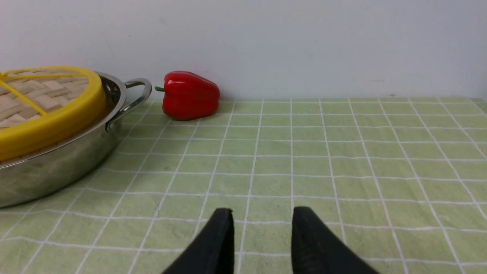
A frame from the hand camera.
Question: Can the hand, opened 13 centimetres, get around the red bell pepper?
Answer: yes

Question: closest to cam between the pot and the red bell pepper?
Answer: the pot

